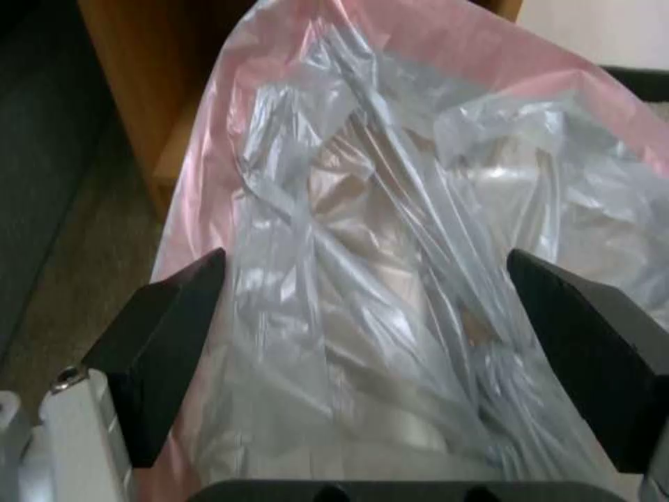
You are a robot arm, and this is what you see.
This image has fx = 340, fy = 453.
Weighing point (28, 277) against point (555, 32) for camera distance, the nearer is point (28, 277).
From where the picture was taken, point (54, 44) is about 43.0cm away.
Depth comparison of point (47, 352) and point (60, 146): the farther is point (60, 146).
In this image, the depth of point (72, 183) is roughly 46.3cm.
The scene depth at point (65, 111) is 45.1cm.
